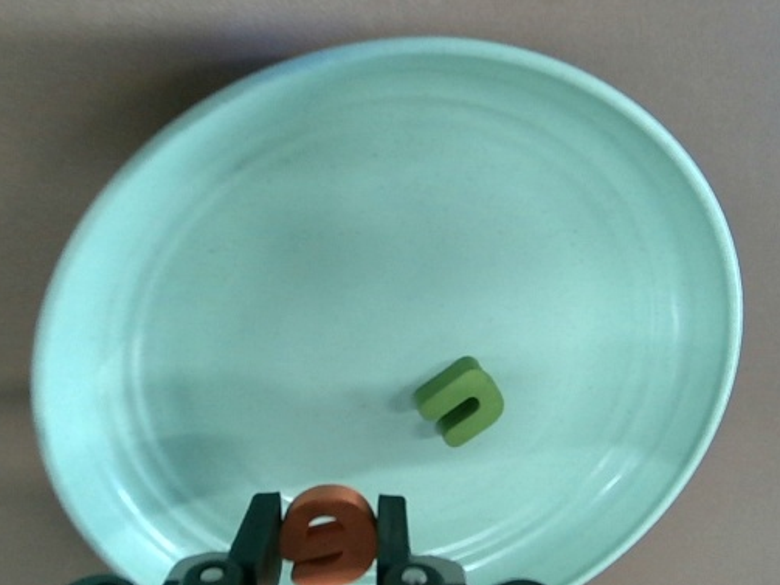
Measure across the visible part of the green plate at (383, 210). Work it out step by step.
True size ≈ 18.5 cm
Edges: (43, 311), (741, 317)
Size in pixels = √((741 - 43)² + (317 - 311)²) = 698 px
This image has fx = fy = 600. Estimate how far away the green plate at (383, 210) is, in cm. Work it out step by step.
Distance from the camera = focal length · true size / size in pixels = 600 · 18.5 / 698 = 15.9 cm
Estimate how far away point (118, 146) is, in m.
0.154
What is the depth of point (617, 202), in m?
0.170
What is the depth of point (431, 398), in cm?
18.8
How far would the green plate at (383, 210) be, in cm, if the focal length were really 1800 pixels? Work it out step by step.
Distance from the camera = focal length · true size / size in pixels = 1800 · 18.5 / 698 = 47.7 cm
